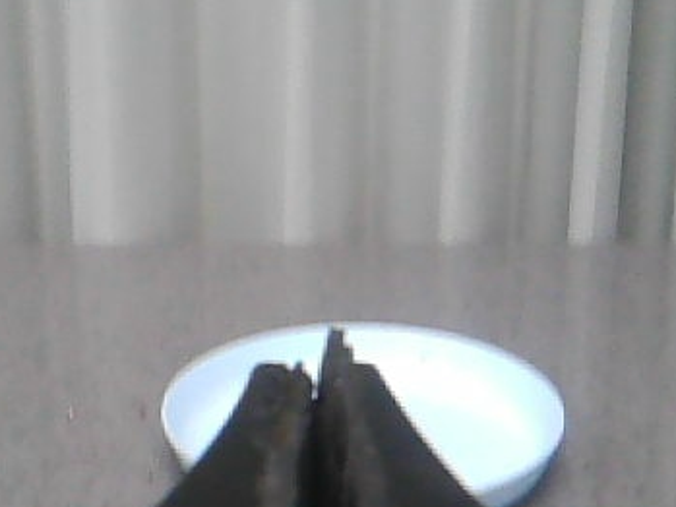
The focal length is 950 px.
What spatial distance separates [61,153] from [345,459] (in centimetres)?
72.4

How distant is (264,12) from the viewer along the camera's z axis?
0.742m

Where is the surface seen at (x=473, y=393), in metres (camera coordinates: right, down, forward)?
(0.069, 0.071, 0.490)

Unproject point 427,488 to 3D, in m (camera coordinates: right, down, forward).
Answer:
(0.008, 0.022, 0.090)

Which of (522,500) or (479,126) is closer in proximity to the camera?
(522,500)

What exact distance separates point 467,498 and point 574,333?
0.519 metres

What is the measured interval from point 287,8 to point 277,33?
0.069 feet

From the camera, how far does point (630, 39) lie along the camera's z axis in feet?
2.507

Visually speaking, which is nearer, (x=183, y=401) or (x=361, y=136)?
(x=183, y=401)

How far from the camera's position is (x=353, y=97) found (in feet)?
2.528

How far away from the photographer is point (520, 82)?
2.548 ft

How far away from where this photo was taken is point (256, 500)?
86 millimetres

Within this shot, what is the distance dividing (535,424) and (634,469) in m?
0.045

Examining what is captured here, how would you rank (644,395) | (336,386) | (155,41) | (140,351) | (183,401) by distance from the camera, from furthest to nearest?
(155,41)
(140,351)
(644,395)
(183,401)
(336,386)

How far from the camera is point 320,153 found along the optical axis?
0.775 metres

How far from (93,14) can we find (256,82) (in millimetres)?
136

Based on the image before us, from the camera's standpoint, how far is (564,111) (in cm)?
78.3

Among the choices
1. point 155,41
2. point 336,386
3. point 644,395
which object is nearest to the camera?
point 336,386

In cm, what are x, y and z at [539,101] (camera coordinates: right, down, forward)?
(16.5, -12.5, 78.0)

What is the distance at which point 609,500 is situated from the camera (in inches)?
15.78

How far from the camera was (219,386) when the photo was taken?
18.90 inches

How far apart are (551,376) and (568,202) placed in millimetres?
308

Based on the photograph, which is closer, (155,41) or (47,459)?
(47,459)
